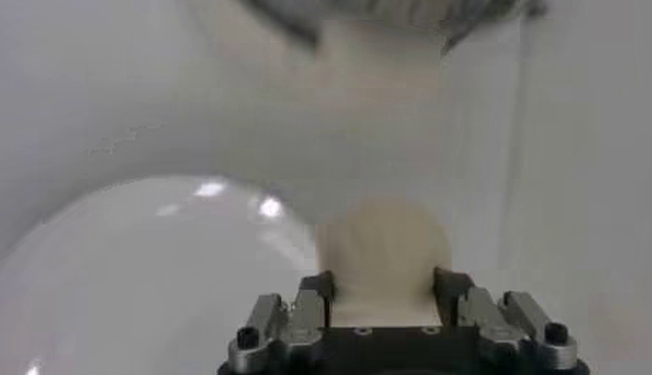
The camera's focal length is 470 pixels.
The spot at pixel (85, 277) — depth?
About 40.8cm.
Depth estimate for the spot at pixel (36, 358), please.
Estimated at 39.8cm.
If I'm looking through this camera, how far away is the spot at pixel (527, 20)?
That's 56.5cm.
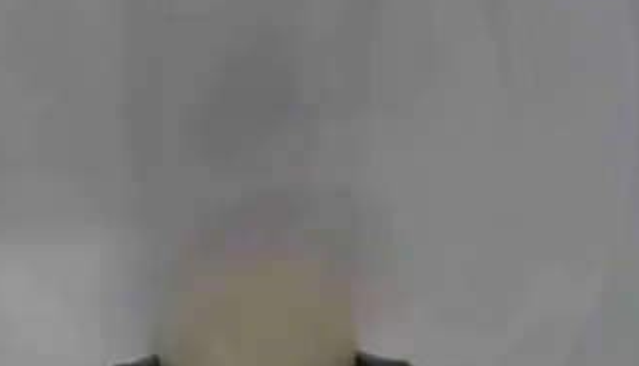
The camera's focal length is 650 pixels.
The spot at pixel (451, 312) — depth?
About 26.1cm.
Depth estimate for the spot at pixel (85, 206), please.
Estimated at 20.9cm.
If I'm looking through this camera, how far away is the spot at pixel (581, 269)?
That's 26.9cm.
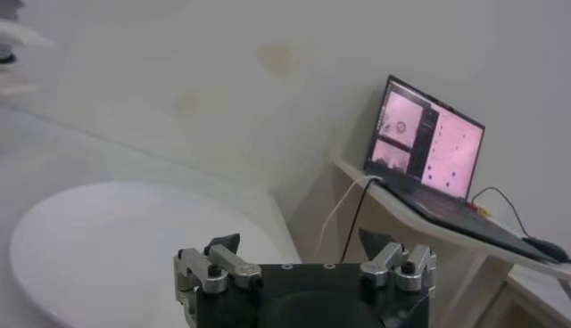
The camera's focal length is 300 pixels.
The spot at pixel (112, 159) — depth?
About 57.7cm.
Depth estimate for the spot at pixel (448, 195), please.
Estimated at 79.3cm.
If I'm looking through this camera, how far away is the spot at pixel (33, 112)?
That's 60.6cm.
